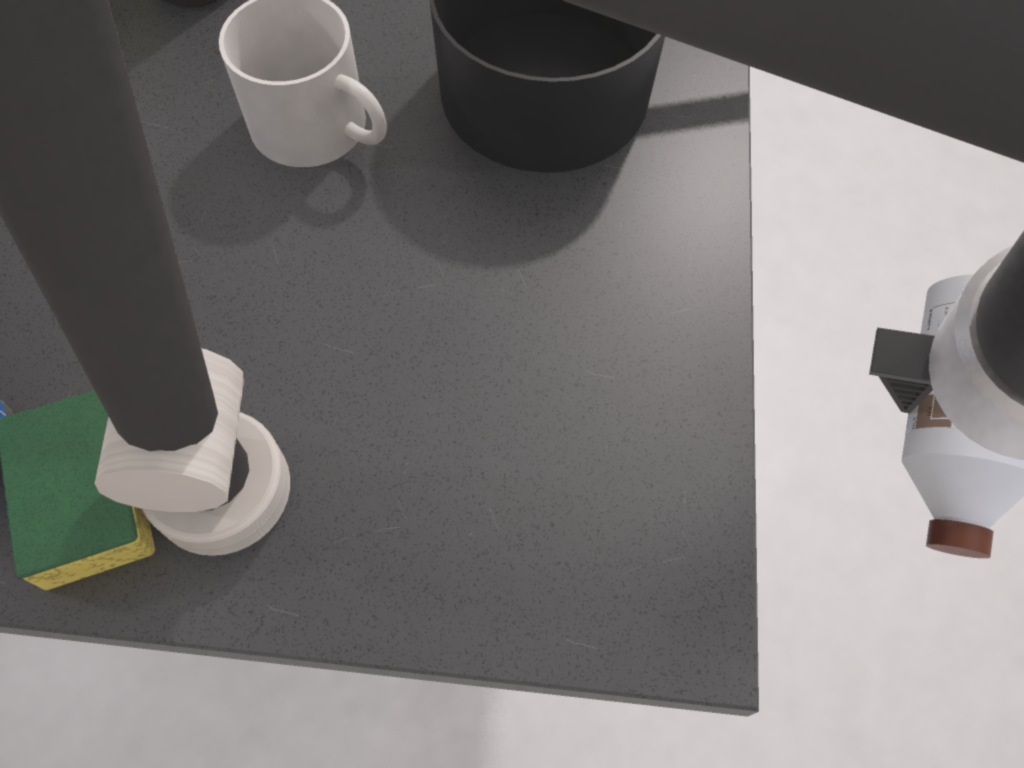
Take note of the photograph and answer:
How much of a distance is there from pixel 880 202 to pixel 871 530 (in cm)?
64.3

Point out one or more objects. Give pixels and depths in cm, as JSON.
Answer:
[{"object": "sponge", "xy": [64, 495], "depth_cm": 52.4}]

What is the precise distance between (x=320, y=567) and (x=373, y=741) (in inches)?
32.09

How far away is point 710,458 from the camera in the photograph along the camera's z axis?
57.8 cm

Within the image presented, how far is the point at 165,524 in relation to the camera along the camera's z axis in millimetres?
518

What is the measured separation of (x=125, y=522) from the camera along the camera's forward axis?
1.698 feet

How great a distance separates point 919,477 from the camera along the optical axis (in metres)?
0.467

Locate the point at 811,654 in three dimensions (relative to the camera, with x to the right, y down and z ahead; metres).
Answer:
(0.437, 0.395, 1.316)

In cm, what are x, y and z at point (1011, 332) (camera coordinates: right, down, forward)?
(17.0, -1.8, 30.7)

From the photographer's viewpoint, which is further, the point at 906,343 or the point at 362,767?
the point at 362,767

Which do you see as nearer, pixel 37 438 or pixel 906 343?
pixel 906 343

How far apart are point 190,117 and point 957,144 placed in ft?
5.067

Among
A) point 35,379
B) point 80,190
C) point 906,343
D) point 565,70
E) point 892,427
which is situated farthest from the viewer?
point 892,427

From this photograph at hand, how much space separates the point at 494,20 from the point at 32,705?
1134 mm

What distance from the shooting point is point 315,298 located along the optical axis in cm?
62.6

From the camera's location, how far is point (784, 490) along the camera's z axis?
1.426 meters

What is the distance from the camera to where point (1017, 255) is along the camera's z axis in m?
0.293

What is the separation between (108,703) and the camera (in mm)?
1274
